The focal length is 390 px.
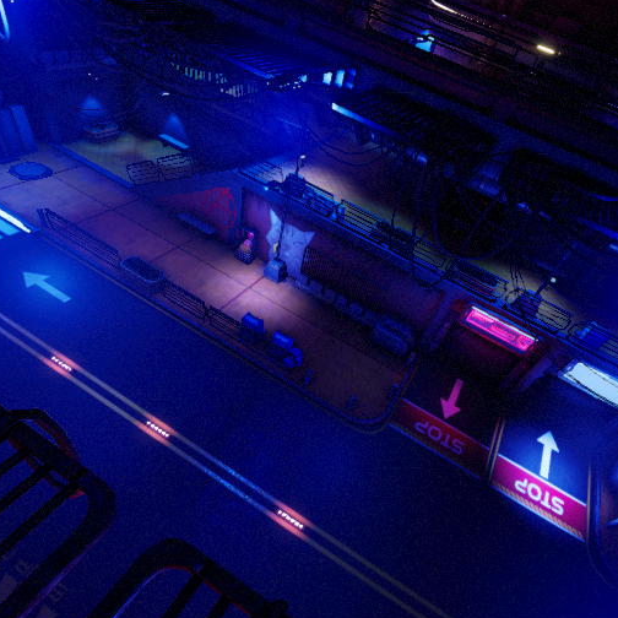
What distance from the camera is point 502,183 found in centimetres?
672

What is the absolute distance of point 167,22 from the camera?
12583 mm

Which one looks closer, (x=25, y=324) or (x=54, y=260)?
(x=25, y=324)

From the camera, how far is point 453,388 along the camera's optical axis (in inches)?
779

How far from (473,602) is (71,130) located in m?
35.6

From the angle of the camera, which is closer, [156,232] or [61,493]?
[61,493]

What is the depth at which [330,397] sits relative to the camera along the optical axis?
701 inches

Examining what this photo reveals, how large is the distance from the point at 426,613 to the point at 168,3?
1932 cm

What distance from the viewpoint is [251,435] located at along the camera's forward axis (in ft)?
52.6

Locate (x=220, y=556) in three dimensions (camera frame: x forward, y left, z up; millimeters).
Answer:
(12729, 2909, -8246)

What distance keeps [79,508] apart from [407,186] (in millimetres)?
22618

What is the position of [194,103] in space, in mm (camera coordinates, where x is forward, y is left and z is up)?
(28713, 7612, 13818)

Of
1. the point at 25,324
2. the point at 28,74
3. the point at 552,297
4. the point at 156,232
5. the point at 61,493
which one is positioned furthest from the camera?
the point at 28,74

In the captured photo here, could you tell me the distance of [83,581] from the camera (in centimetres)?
1177

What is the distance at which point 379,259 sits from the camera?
19774 millimetres

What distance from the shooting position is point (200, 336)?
1940 cm

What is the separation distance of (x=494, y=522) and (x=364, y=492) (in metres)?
5.59

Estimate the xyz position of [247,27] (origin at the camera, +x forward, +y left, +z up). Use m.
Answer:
(10.20, 1.42, 6.72)

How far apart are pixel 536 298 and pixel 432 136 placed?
1007 cm

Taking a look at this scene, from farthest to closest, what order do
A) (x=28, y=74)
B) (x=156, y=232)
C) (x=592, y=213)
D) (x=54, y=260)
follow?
(x=28, y=74) > (x=156, y=232) > (x=54, y=260) > (x=592, y=213)

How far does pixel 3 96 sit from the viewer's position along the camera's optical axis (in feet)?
84.1

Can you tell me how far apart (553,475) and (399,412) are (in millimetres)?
7795

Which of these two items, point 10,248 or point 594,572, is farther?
point 10,248
